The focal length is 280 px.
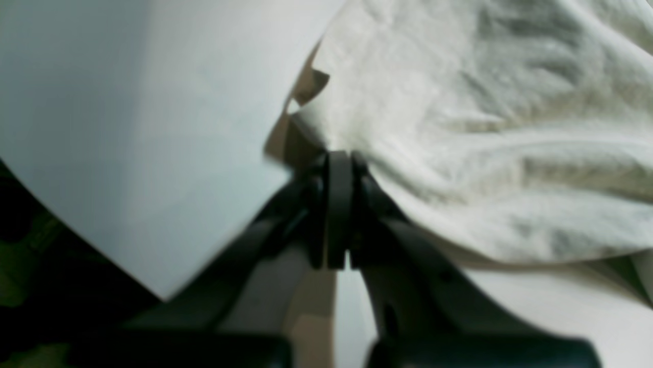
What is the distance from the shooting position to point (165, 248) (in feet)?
0.347

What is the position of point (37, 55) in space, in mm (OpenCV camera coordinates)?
(-120, -53, 110)

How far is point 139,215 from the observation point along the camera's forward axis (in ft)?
0.350

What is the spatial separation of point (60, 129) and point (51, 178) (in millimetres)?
19

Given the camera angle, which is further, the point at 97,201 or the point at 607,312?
the point at 607,312

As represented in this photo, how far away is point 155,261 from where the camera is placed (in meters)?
0.104

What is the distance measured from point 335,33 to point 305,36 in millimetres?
17

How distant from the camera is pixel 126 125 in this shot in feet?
0.366

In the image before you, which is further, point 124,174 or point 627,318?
point 627,318

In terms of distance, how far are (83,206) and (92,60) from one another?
6.1cm

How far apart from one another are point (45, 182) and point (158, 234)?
0.047 meters

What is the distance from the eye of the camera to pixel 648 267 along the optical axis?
0.468ft

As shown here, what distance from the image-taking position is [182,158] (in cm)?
11.3

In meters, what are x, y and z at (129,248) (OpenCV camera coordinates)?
(-0.076, 0.023, 0.104)

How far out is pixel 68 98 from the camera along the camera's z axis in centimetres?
11.0

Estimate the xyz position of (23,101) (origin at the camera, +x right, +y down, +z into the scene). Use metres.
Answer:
(-0.122, -0.034, 0.107)

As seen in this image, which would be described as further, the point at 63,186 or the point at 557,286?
the point at 557,286

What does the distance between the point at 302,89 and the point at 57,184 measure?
0.341 feet

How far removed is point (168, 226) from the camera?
0.108m

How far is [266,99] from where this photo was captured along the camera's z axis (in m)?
0.123
